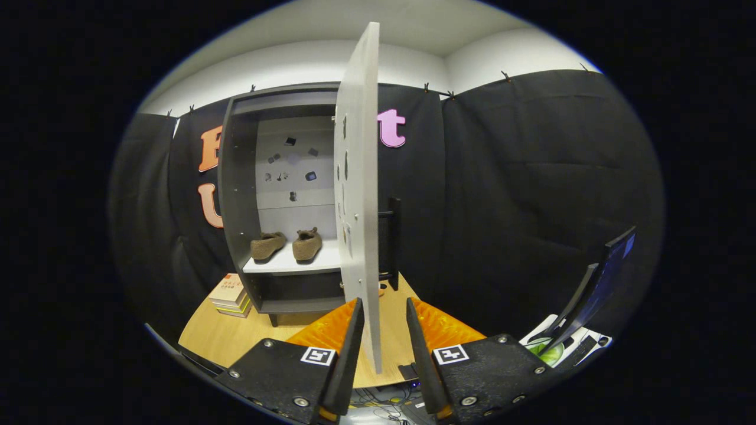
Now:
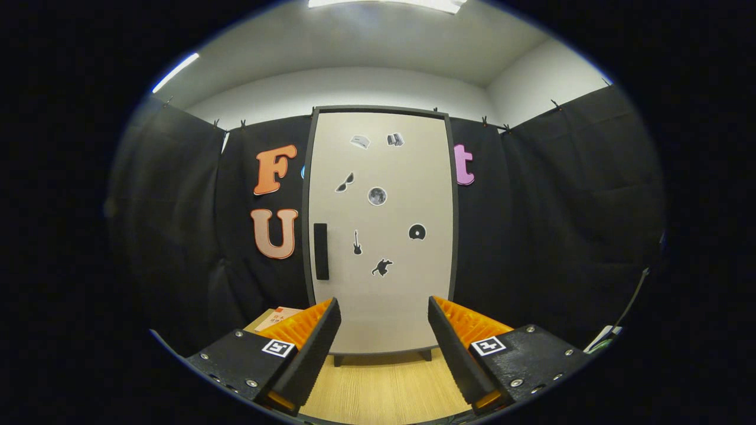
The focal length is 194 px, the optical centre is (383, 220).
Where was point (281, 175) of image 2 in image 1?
[220, 150]
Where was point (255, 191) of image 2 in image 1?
[200, 168]
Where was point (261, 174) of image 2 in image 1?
[204, 152]
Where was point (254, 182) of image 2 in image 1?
[199, 160]
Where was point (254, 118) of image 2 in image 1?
[202, 102]
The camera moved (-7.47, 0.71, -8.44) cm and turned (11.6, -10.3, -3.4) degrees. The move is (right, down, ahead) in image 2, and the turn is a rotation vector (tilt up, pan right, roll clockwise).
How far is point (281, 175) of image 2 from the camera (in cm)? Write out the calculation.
Same point in image 1: (220, 150)
Lens distortion: too large to triangulate
Depth ≈ 96.0 cm
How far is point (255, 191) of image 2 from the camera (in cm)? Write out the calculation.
Same point in image 1: (200, 168)
Lens distortion: too large to triangulate
Depth ≈ 95.4 cm
